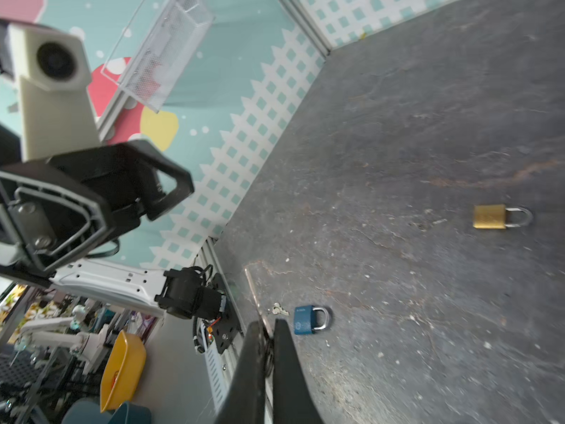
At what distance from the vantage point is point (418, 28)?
0.49 meters

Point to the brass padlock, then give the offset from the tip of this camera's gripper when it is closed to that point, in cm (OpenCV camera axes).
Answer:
(489,217), offset (22.1, -4.3, 16.4)

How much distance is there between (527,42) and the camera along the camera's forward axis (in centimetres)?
31.7

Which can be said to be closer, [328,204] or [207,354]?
[328,204]

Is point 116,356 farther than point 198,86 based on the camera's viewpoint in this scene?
Yes

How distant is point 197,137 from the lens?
2.362 ft

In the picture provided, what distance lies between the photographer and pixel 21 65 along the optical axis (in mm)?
131

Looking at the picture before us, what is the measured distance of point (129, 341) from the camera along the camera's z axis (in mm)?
716

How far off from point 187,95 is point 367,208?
1.948 feet

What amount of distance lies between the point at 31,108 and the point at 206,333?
535mm

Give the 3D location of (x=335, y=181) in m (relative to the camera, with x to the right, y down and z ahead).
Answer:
(0.103, -0.058, 0.474)

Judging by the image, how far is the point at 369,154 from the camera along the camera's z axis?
1.435 ft

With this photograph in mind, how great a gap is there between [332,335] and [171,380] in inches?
19.19

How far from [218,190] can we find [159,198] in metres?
0.61

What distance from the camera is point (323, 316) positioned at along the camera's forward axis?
36.2 centimetres

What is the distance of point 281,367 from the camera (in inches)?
2.76

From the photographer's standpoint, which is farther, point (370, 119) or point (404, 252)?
point (370, 119)

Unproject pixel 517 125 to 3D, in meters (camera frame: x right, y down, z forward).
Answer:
(0.271, -0.095, 0.287)

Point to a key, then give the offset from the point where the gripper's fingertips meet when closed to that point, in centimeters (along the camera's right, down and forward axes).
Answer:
[278, 310], offset (-0.2, 11.7, 33.7)
